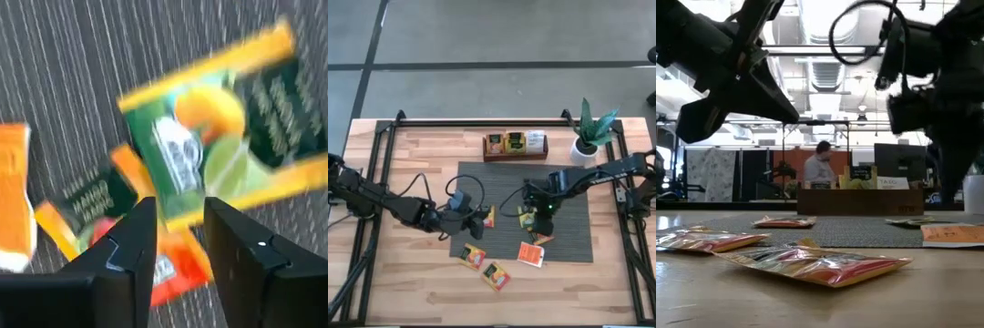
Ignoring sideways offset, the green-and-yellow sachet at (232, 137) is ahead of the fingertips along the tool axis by 2.4 cm.
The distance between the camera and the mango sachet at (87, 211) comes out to 14.9 cm.
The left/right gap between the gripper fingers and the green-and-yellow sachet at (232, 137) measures 2.1 cm to the right.
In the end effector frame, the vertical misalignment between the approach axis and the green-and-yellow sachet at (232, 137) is 2.2 cm up.
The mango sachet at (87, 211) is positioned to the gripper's left.
